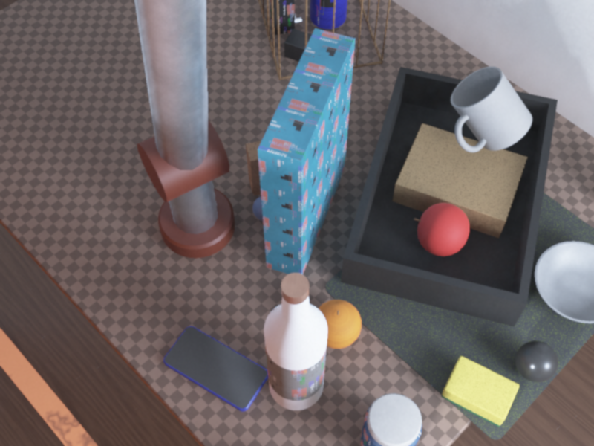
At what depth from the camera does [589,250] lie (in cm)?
117.3

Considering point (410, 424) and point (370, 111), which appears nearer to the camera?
point (410, 424)

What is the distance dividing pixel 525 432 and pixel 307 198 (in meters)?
1.228

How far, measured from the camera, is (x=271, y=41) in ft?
4.698

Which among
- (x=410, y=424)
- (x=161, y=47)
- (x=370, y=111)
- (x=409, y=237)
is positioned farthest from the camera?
(x=370, y=111)

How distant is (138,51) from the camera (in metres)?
1.426

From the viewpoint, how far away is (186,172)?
1.035 meters

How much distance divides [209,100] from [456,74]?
44.1 centimetres

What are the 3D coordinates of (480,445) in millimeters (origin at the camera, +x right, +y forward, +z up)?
(458, 1951, -556)

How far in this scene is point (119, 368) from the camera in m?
2.062

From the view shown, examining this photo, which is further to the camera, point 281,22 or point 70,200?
point 281,22

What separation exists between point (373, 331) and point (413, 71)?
0.448m

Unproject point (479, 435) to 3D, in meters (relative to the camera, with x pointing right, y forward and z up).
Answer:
(0.459, 1.965, -0.534)

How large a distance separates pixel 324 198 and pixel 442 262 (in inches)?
8.07

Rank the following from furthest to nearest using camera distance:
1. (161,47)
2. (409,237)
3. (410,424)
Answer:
1. (409,237)
2. (410,424)
3. (161,47)

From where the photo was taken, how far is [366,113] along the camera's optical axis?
134.8cm

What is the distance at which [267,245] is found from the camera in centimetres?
113.0

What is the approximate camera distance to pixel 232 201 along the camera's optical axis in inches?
49.34

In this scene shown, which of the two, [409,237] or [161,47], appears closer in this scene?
[161,47]

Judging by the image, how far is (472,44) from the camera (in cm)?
155.6

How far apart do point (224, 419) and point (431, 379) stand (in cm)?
29.3

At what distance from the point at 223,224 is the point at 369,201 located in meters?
0.225

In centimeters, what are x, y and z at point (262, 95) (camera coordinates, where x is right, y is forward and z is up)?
(-6.1, 137.0, 22.4)
